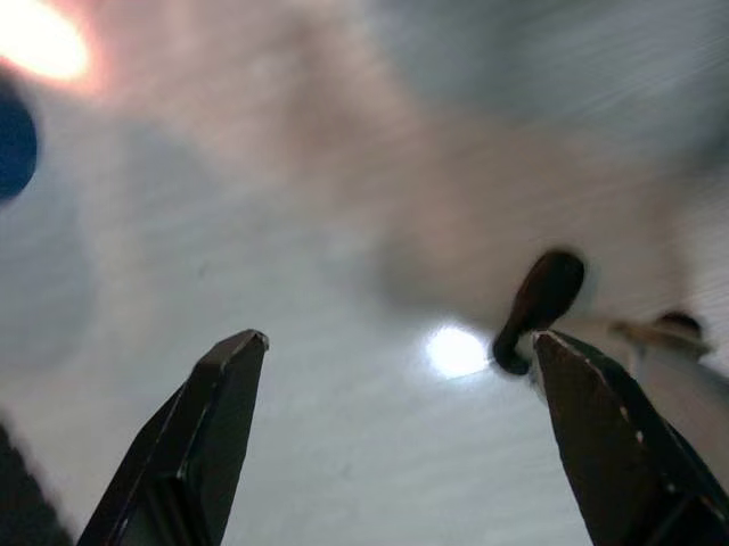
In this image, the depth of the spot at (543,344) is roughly 11.2 cm.
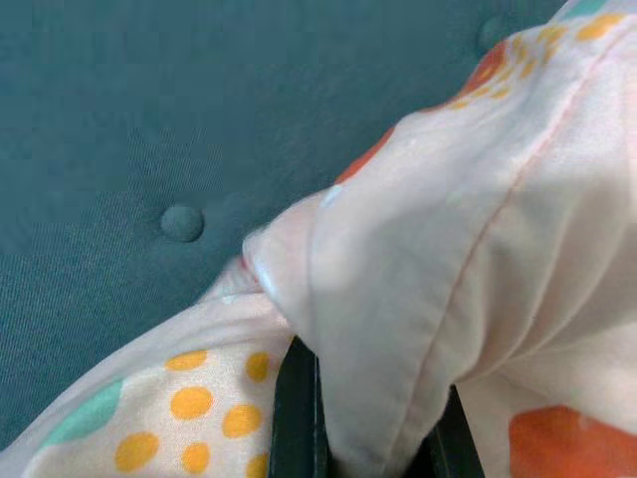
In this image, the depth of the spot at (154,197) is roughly 22.8 cm.
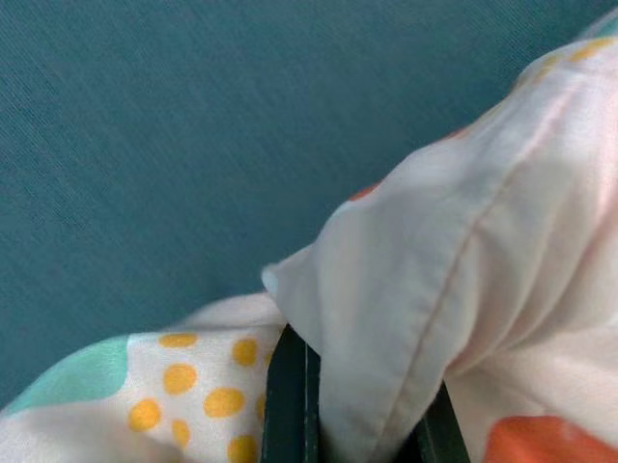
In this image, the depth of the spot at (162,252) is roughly 18.0 cm.
